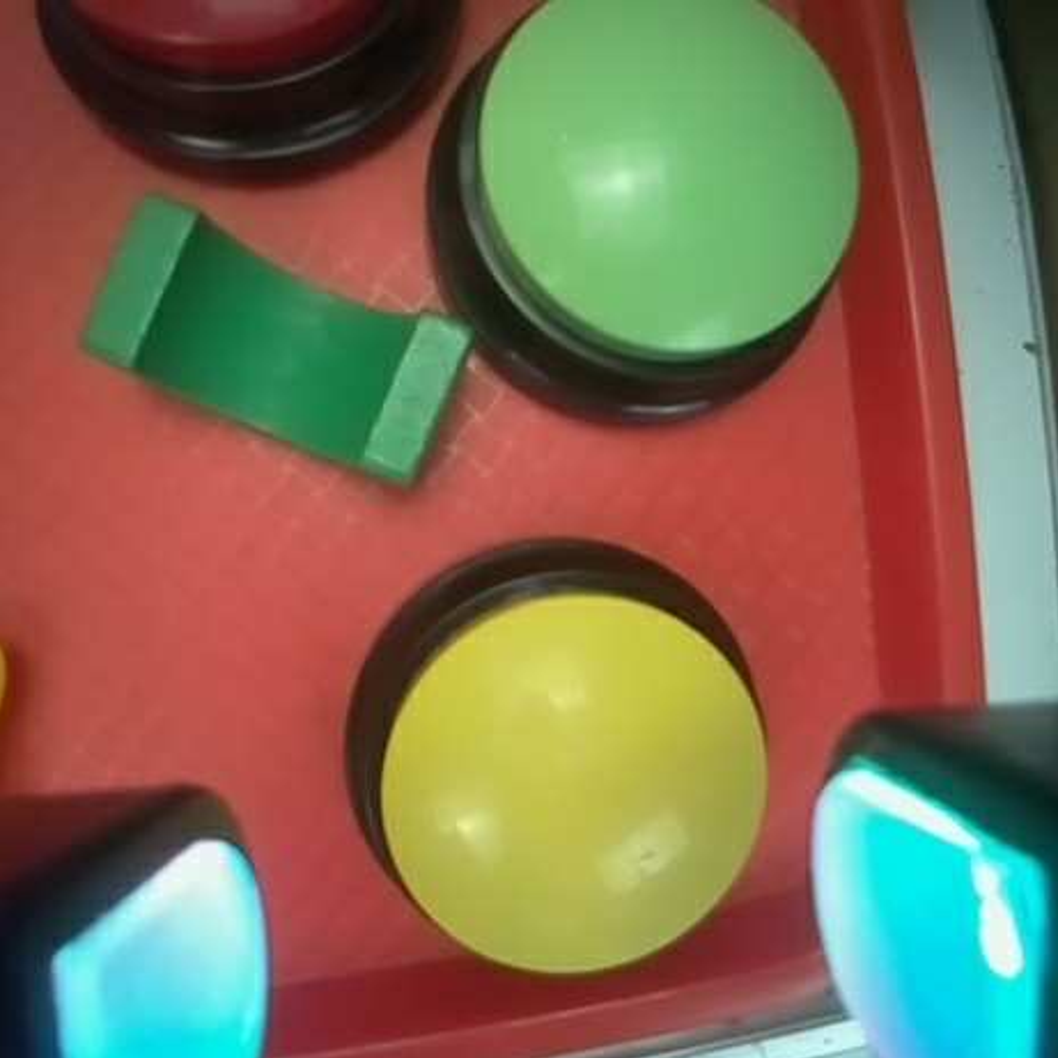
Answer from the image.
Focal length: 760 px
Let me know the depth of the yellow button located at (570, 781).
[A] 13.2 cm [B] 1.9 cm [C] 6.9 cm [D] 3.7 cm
[A]
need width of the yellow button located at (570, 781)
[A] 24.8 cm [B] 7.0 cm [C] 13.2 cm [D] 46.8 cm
[B]
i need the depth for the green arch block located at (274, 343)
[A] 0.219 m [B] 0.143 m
[B]
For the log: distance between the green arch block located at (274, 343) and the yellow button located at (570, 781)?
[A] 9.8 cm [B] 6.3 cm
[A]
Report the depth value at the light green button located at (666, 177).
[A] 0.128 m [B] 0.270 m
[A]
